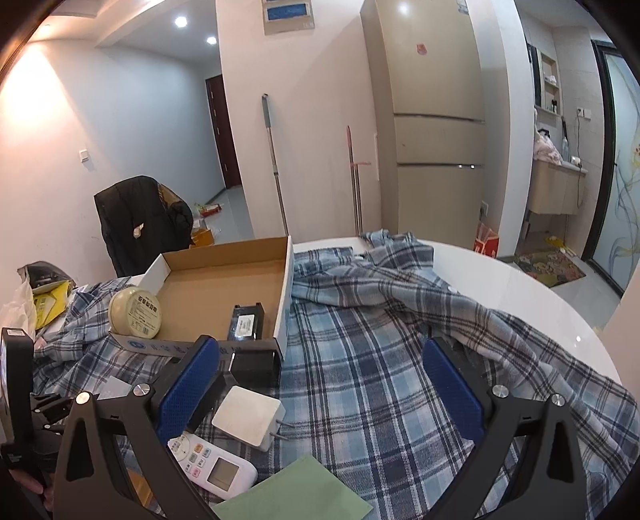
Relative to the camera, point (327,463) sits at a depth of 0.14 m.
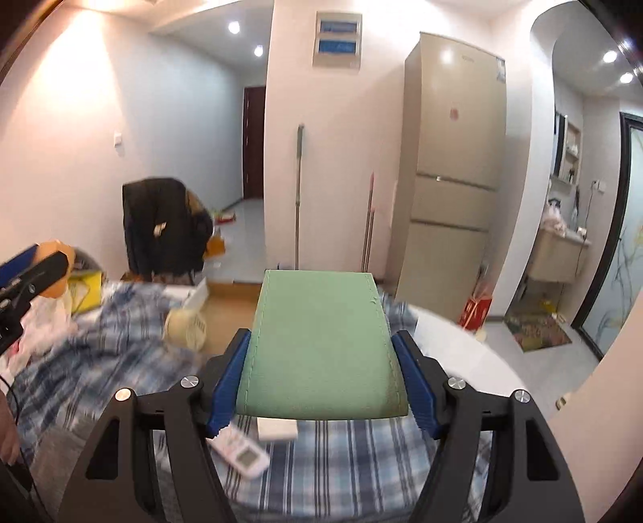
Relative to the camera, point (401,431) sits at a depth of 0.27 m.
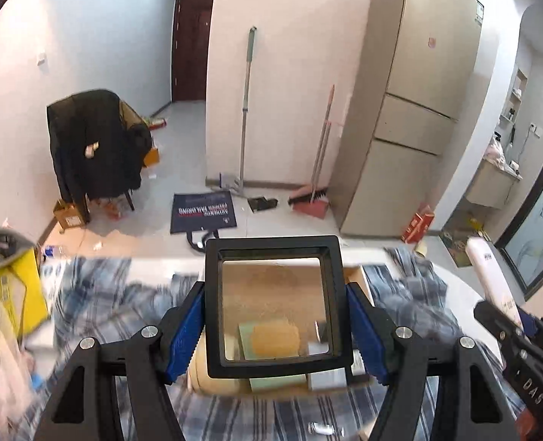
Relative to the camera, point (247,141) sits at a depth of 1.54 m.
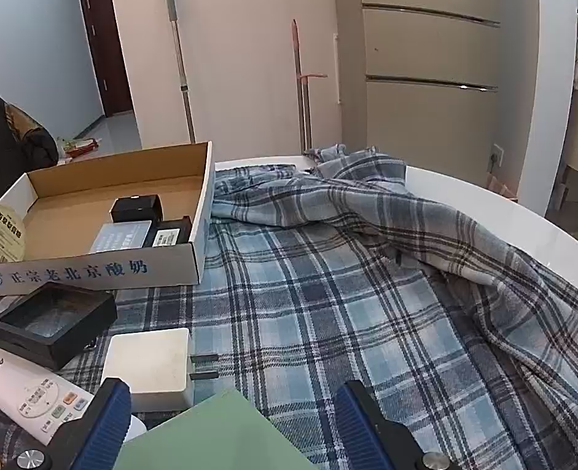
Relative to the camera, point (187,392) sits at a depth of 0.17 m.
